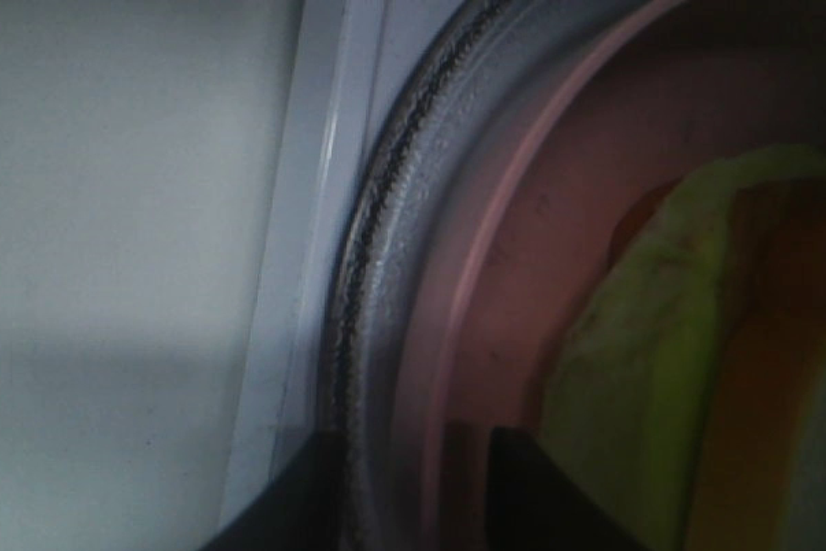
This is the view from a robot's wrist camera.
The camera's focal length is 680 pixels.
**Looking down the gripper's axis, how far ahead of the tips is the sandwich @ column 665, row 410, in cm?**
3.2cm from the fingertips.

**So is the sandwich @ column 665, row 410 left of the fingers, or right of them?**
The sandwich @ column 665, row 410? right.

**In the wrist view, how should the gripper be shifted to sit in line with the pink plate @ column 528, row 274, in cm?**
Go 2.5cm right and 2.4cm up.

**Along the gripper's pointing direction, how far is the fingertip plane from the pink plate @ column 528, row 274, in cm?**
4.2cm in the pointing direction.

